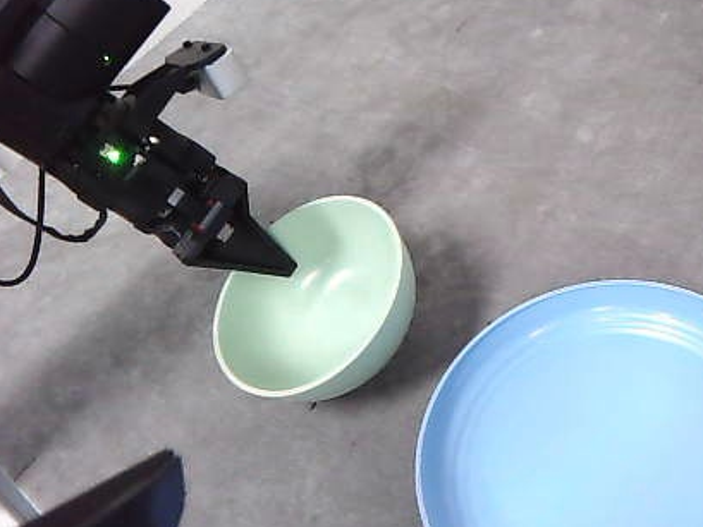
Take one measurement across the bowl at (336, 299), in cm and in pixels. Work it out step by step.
True span ≈ 13.4 cm
Opposite edges: (247, 391), (390, 220)
Span in pixels = sqrt((390 - 247)^2 + (391 - 220)^2) = 223 px
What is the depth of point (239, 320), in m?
0.50
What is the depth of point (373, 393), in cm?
47.7
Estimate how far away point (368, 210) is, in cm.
49.5
